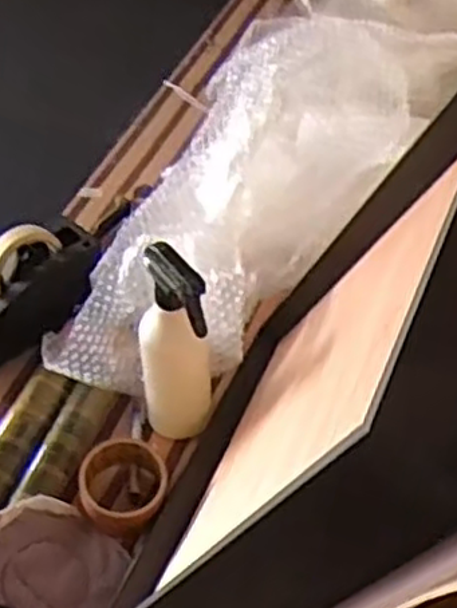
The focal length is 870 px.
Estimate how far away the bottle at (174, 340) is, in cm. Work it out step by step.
Endpoints: (163, 241), (179, 441)
Actual size ~ 19.3 cm
Size in the image = sqrt((179 - 163)**2 + (441 - 241)**2) = 201 px
Depth = focal length * actual size / size in the image = 870 * 19.3 / 201 = 83.5 cm
